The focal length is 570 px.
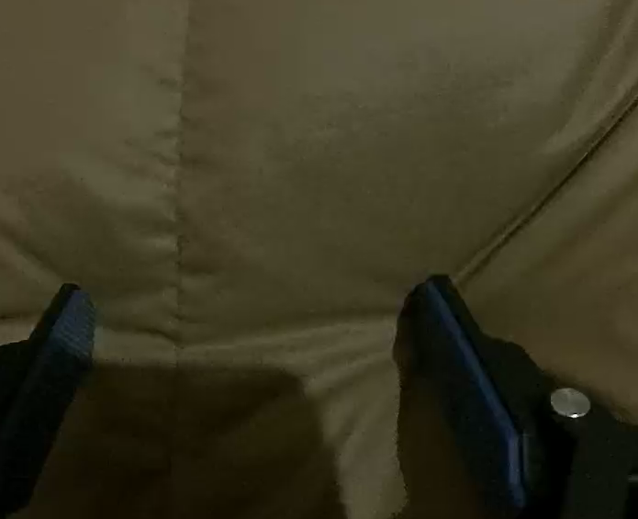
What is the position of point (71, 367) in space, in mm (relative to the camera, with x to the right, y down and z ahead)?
(-43, 21, 95)

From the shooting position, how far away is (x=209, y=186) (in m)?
0.114

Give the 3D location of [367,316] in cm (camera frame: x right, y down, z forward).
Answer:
(1.0, 1.2, 11.5)

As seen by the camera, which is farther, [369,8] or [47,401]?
[369,8]

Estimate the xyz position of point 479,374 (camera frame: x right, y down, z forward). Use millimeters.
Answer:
(25, 18, 86)

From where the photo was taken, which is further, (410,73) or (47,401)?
(410,73)

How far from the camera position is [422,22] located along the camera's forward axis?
0.122 m

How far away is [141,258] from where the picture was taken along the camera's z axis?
0.370 ft

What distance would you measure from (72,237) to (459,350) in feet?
0.261

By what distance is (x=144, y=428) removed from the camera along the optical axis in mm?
105

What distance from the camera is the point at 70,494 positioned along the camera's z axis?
0.321 feet

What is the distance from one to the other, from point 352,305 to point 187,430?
0.041 metres

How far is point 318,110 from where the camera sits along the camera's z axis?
0.115 meters

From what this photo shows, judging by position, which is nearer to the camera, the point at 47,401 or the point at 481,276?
the point at 47,401

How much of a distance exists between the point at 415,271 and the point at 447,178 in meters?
0.020

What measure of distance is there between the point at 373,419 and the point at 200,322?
0.127ft

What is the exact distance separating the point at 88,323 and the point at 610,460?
0.093m

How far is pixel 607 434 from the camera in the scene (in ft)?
0.234

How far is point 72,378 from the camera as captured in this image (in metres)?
0.095

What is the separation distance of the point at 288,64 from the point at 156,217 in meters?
0.044

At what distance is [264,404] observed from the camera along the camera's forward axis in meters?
0.107
